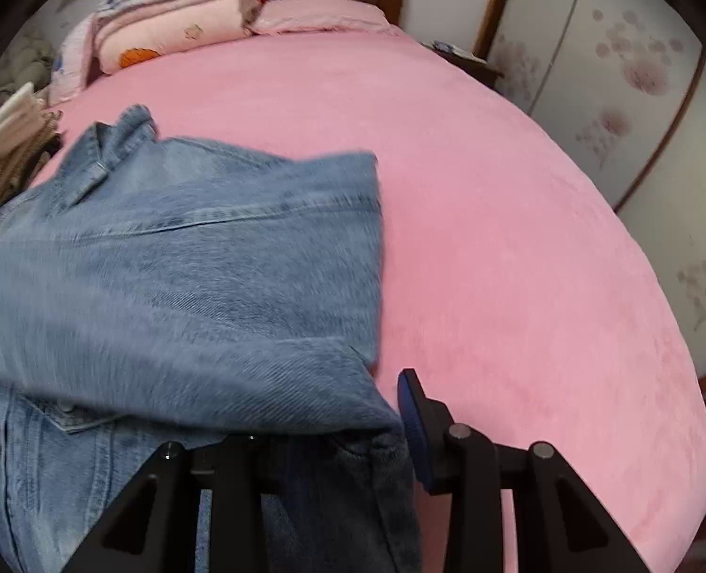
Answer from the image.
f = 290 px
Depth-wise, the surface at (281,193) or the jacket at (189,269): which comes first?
jacket at (189,269)
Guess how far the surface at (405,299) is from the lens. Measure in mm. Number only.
153
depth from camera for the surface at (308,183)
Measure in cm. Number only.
17.1
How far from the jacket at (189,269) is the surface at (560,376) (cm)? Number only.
21.6
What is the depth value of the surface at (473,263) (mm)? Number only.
178
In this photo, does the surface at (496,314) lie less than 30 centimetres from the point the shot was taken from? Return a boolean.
True
